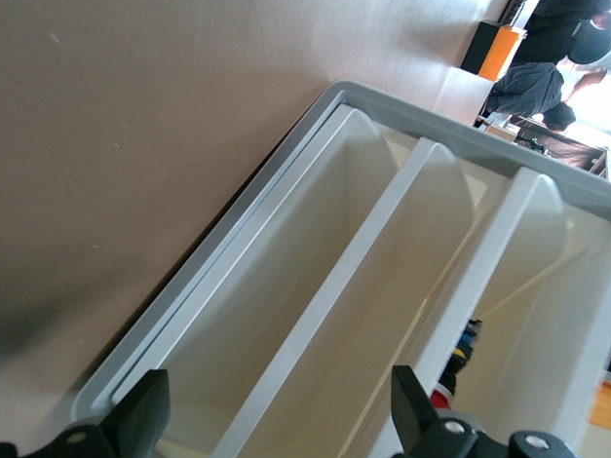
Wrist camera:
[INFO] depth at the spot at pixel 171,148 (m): 0.180
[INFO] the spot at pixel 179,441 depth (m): 0.214
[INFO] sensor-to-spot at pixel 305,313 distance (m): 0.208
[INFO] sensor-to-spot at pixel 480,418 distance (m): 0.259
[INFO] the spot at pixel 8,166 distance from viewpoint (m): 0.124
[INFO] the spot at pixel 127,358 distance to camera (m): 0.202
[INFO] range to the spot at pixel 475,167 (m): 0.261
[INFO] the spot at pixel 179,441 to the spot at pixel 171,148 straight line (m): 0.164
